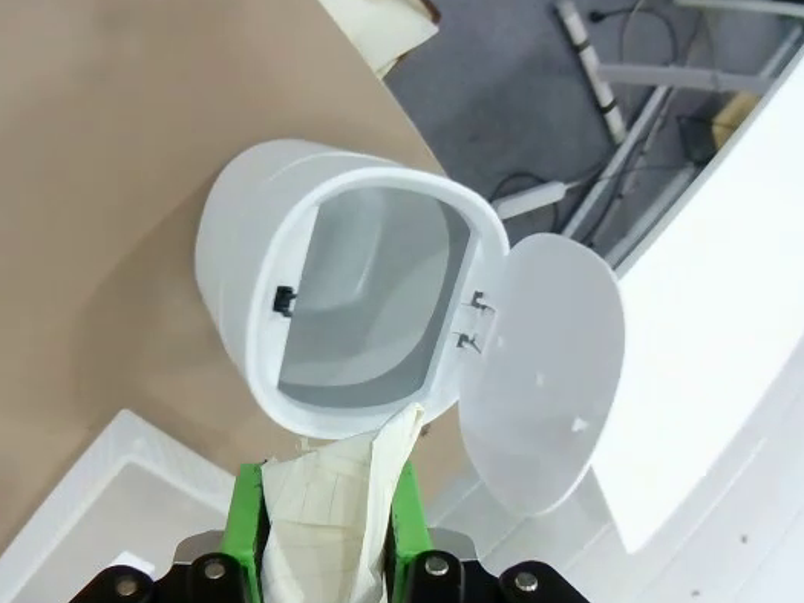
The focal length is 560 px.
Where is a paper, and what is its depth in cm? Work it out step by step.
Pixel: (330, 498)
Opposite edges: (270, 519), (384, 543)
Size in the image = sqrt((384 - 270)^2 + (543 - 519)^2) = 116 px
True size ≈ 2.6 cm
Depth = focal length * true size / size in the image = 560 * 2.6 / 116 = 12.6 cm
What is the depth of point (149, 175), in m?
0.307
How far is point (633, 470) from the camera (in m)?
0.690
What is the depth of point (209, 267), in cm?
29.2
